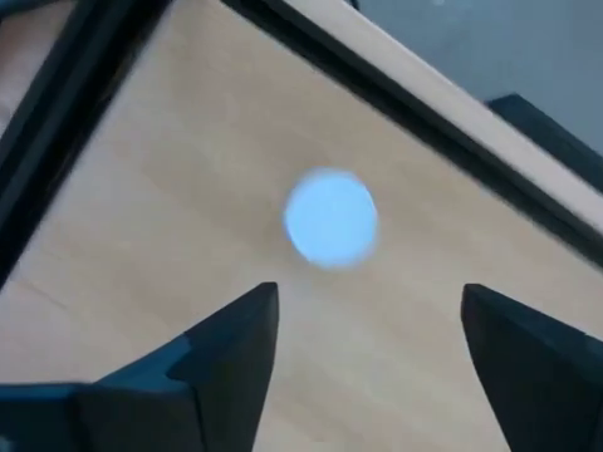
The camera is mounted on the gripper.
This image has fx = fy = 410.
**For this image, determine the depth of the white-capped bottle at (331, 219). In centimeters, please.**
It's roughly 11.6 centimeters from the lens.

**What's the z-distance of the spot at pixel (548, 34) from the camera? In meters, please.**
Its depth is about 0.976 meters.

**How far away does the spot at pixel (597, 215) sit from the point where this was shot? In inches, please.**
8.1 inches or so.

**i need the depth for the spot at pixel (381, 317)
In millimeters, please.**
I'd estimate 187 millimeters.

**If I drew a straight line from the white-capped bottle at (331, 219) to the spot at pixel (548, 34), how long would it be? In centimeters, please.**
roughly 116.3 centimeters

